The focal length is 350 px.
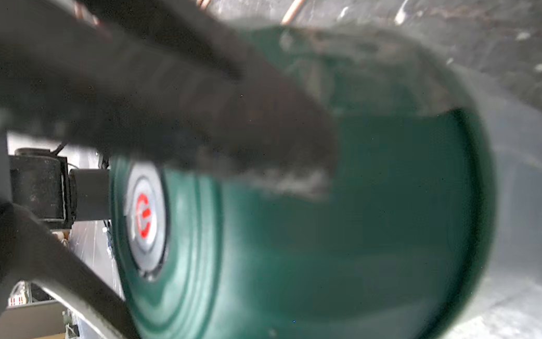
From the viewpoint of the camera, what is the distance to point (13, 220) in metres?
0.106

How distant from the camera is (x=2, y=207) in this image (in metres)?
0.105

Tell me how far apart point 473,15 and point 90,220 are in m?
0.395

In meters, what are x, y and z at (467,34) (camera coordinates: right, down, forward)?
(0.062, -0.040, 0.146)

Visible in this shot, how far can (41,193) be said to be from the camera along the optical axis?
0.342 meters

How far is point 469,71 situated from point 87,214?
1.275ft

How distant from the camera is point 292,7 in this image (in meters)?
0.207

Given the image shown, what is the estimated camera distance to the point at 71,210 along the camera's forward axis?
14.70 inches

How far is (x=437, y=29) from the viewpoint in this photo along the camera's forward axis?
0.153m

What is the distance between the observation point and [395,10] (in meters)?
0.165

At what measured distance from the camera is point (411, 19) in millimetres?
160

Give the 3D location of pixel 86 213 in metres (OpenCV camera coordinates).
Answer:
(-0.226, 0.048, 0.391)

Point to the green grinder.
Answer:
(318, 257)
